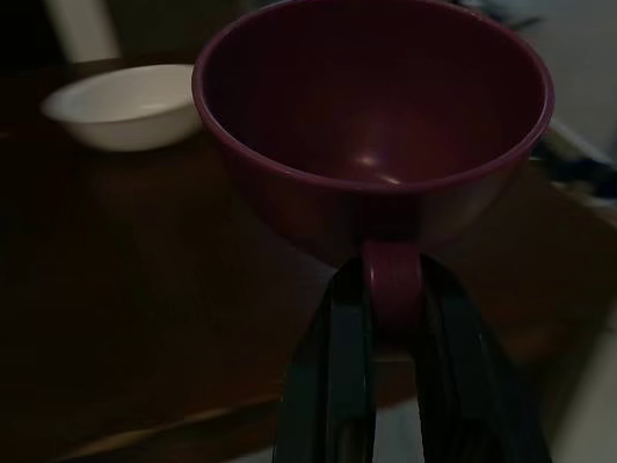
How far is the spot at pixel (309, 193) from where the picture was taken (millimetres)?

90 millimetres.

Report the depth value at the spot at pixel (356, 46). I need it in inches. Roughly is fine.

6 inches.

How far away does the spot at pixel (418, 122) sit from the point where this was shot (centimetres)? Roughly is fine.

16 centimetres.

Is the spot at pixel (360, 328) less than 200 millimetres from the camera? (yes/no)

Yes.

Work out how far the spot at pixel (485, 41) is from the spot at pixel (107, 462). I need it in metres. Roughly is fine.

0.25 metres.

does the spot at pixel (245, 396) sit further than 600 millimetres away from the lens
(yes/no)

No.

